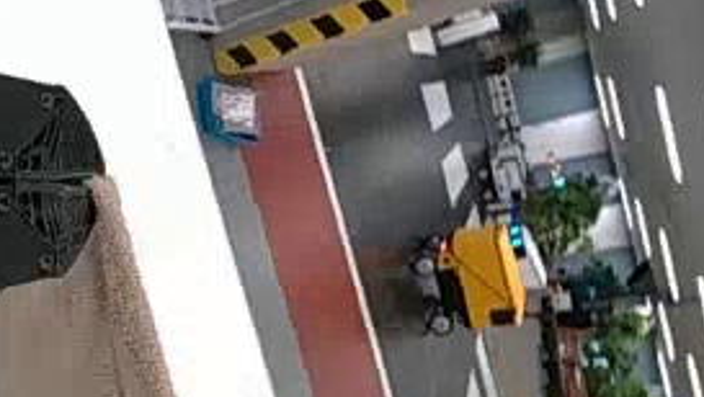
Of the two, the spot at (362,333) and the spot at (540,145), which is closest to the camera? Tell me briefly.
The spot at (362,333), I think.
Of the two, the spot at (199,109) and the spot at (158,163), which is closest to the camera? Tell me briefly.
The spot at (158,163), I think.
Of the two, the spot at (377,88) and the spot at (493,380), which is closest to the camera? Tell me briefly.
The spot at (377,88), I think.
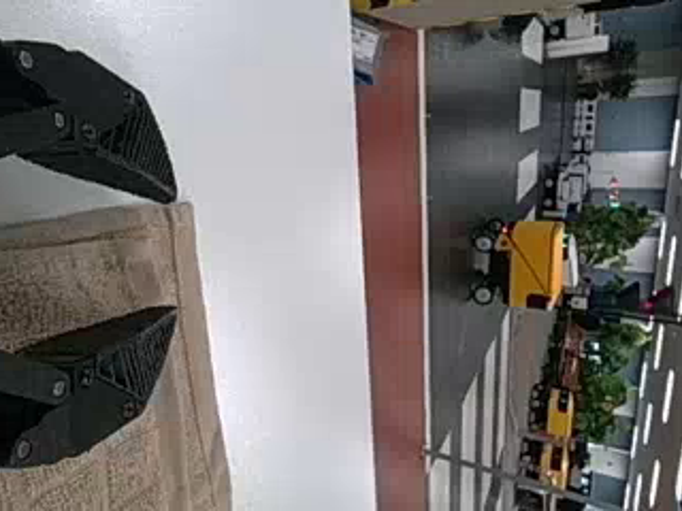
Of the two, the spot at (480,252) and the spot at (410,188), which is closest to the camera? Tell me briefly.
The spot at (410,188), I think.
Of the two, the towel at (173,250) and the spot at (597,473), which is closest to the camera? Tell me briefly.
The towel at (173,250), I think.
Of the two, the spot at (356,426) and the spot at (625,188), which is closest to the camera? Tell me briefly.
The spot at (356,426), I think.
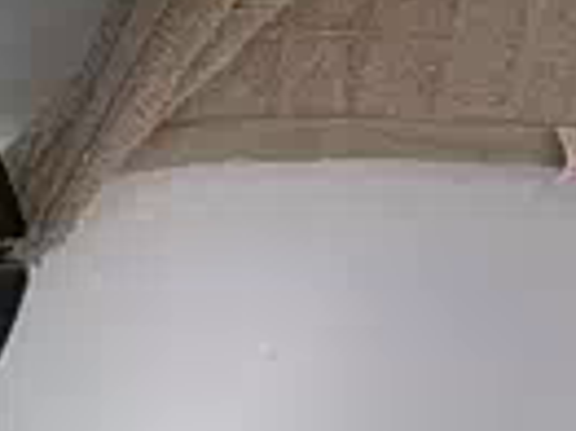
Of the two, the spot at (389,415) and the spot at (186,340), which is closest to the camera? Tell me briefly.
The spot at (186,340), I think.
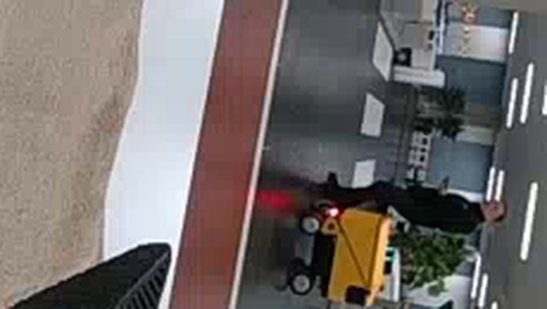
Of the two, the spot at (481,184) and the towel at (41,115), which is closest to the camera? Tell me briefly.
The towel at (41,115), I think.
